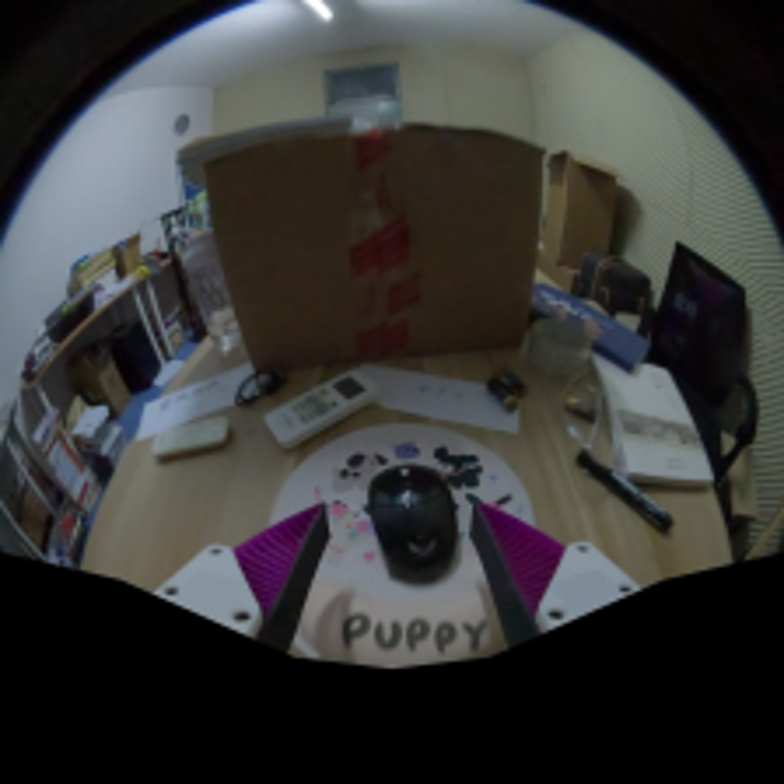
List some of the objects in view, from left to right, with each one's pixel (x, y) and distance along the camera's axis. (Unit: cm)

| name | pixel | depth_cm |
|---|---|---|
| white paper sheet | [169, 369] | 179.6 |
| white remote control | [197, 435] | 31.8 |
| white paper sheet | [218, 393] | 39.9 |
| black cable | [264, 383] | 39.4 |
| white remote control | [302, 418] | 33.0 |
| round mouse pad | [358, 614] | 16.9 |
| black computer mouse | [411, 509] | 20.3 |
| cardboard box | [414, 239] | 32.8 |
| white paper sheet | [418, 393] | 37.6 |
| clear plastic cup | [554, 348] | 36.5 |
| cardboard box | [579, 190] | 130.5 |

